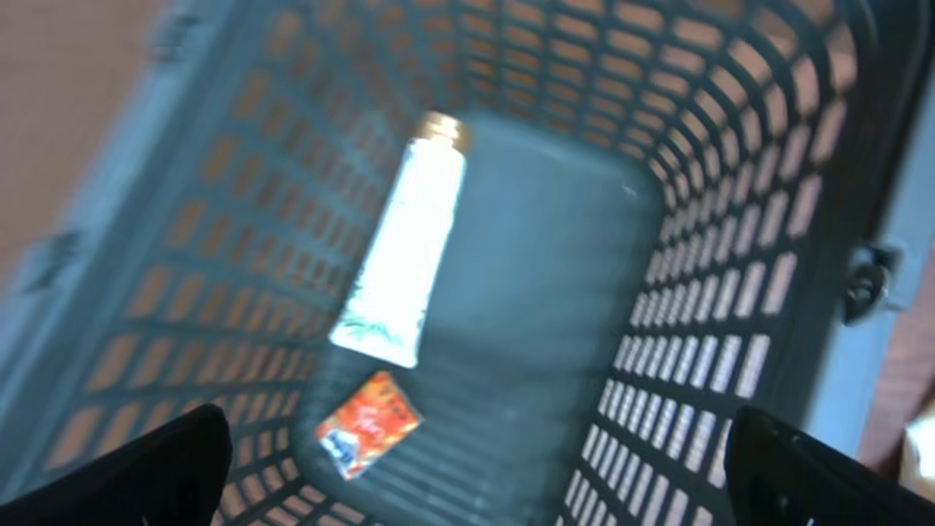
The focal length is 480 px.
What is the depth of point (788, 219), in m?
0.200
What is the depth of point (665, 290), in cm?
32.5
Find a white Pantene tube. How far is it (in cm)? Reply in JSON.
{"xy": [377, 328], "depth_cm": 39.9}
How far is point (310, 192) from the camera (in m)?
0.320
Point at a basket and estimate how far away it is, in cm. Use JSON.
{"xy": [690, 124], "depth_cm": 31.4}
